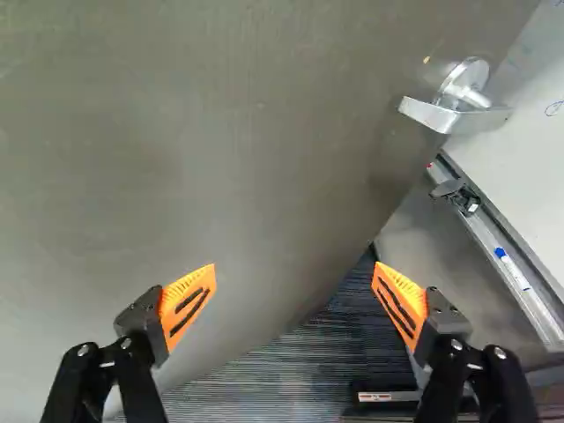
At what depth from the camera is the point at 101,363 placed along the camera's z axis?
99 mm

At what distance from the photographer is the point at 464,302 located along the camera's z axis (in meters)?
0.762

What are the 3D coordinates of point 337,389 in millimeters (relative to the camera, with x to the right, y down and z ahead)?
(192, 687, 844)

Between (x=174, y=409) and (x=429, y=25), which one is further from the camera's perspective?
(x=174, y=409)

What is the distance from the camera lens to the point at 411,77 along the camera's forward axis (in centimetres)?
21.8

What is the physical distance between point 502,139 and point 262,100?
0.789 meters

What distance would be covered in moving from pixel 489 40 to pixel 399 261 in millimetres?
1076

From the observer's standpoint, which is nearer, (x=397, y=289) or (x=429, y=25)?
(x=397, y=289)

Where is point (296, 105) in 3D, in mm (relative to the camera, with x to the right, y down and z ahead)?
(6, -103, 187)

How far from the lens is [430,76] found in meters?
0.227

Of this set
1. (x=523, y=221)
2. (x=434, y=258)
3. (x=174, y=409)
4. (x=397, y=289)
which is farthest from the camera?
(x=434, y=258)

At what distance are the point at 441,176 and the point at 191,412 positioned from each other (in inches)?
49.22

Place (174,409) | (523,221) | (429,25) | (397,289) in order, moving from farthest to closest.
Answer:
1. (174,409)
2. (523,221)
3. (429,25)
4. (397,289)

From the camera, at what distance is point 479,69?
0.237 m

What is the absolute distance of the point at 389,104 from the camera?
0.761 feet

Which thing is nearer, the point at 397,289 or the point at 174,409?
the point at 397,289

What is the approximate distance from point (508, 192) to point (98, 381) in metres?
0.872

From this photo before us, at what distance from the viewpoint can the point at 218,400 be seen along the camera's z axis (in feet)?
2.518

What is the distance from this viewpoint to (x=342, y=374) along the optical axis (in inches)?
34.65

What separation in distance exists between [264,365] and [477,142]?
113.6cm

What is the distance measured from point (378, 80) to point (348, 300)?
42.59 inches

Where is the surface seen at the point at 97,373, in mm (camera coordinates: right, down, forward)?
(-93, 74, 98)

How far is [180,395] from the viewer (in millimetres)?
760
